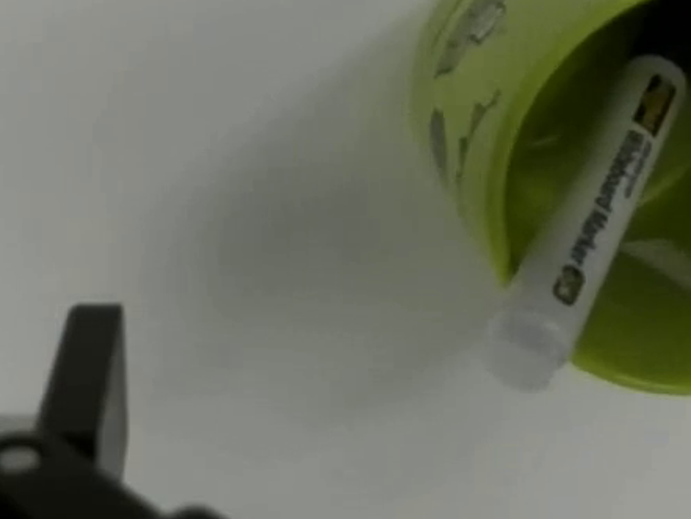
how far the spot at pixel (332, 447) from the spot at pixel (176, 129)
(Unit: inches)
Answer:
4.3 in
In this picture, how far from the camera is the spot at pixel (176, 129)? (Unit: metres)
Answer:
0.312 m
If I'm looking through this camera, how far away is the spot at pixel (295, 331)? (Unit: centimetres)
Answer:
33.8 cm
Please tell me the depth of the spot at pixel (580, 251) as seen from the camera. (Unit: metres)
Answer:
0.224 m
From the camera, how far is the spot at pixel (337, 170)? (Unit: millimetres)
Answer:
322 mm
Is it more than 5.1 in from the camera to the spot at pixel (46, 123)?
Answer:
yes
